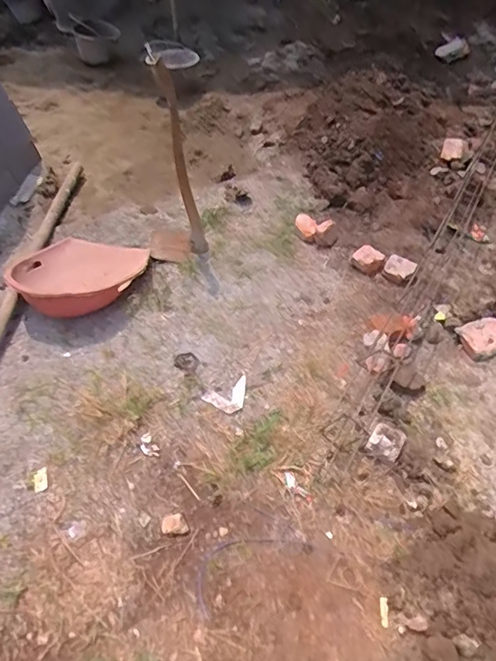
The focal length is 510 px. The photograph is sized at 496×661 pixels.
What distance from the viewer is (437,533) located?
1.24 metres

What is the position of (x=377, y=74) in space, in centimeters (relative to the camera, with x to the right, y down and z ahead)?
(55.0, -108.6, 217.0)

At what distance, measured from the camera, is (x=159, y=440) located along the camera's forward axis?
4.422 ft

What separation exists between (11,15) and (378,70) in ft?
5.18

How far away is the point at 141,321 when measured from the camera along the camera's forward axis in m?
1.56

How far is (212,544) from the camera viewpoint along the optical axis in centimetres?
123.7

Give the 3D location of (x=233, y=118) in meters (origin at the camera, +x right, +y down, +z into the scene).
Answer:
(-0.068, -0.962, 2.323)

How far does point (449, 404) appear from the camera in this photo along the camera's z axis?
1442mm

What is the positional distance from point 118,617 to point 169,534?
0.654 feet

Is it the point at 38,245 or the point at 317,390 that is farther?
the point at 38,245

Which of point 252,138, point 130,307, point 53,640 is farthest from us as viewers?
point 252,138

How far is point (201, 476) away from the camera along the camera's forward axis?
130.5 cm

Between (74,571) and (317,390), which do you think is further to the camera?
(317,390)

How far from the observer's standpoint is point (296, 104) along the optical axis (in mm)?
2283

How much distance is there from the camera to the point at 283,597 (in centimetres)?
115.8

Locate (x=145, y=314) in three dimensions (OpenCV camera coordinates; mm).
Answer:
(-314, -48, 1574)

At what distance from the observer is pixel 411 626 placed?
112.0 centimetres

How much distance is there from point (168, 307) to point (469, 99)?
1.73 meters

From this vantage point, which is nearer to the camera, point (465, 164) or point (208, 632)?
point (208, 632)

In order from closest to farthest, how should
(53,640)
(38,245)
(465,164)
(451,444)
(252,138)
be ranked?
(53,640)
(451,444)
(38,245)
(465,164)
(252,138)

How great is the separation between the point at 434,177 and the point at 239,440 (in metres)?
1.32

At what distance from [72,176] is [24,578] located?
1.46 meters

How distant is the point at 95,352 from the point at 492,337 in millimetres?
1188
